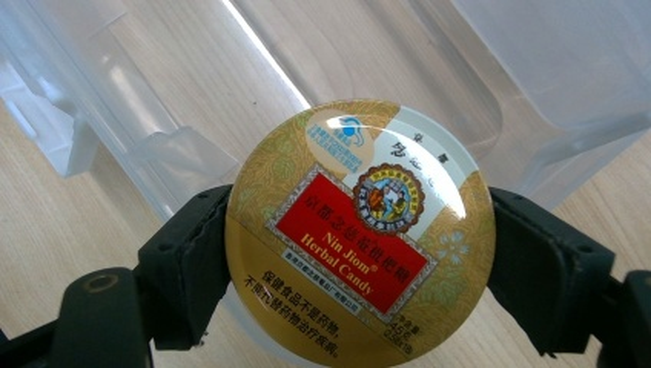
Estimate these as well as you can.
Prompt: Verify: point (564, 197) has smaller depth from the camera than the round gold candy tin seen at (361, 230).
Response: no

